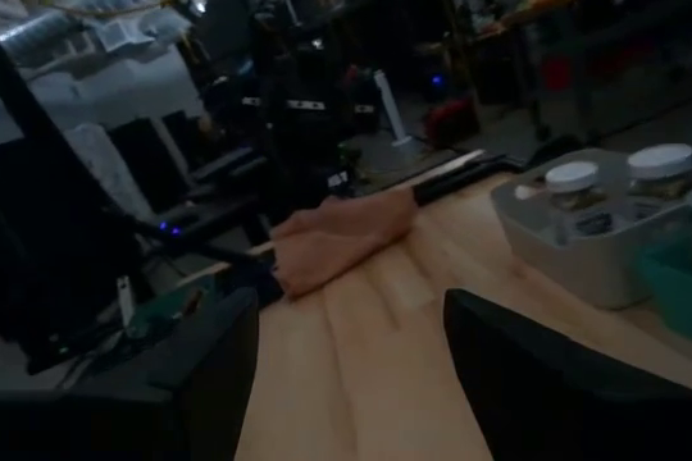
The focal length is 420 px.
### Relative to the gripper, how far over to the left or right is the white-lidded jar at (582, 217)?
right: 23.9 centimetres

### is the gripper right of the lid at (659, 161)
Reply YES or NO.
NO

### How far to go forward till I'm level with the lid at (659, 161)?
roughly 25.1 centimetres

